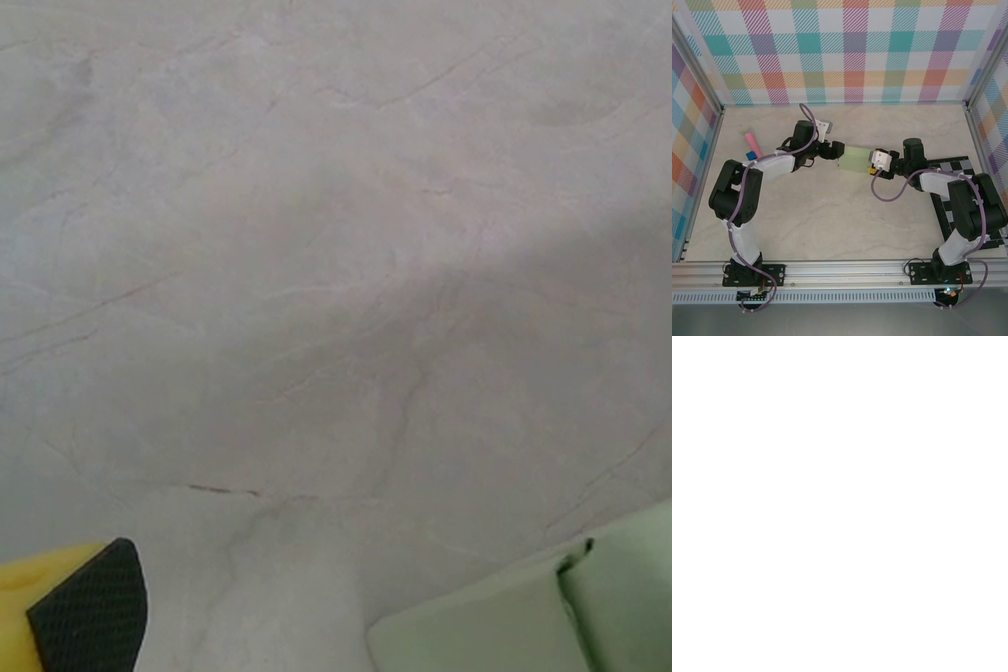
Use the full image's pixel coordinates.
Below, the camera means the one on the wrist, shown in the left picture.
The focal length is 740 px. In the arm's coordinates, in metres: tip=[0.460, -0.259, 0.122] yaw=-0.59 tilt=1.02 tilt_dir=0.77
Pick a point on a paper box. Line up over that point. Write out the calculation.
Paper box: at (665, 604)
Where the gripper would land: (296, 655)
Gap right in the image ≈ 0.030 m
Gap up in the image ≈ -0.002 m
Image right, in the arm's axes = (cos(yaw), sin(yaw)) = (cos(-0.59), sin(-0.59)) = (0.831, -0.556)
Image up, in the arm's axes = (-sin(yaw), cos(yaw)) = (0.556, 0.831)
Move = gap right × image right + gap up × image up = 0.030 × (0.831, -0.556) + (-0.002) × (0.556, 0.831) = (0.024, -0.018) m
Goal = tip + move = (0.460, -0.259) + (0.024, -0.018) = (0.484, -0.277) m
Length of the move = √(0.024² + (-0.018)²) = 0.030 m
Lined up to begin with (within 0.02 m)? 0.030 ≥ 0.02, so no
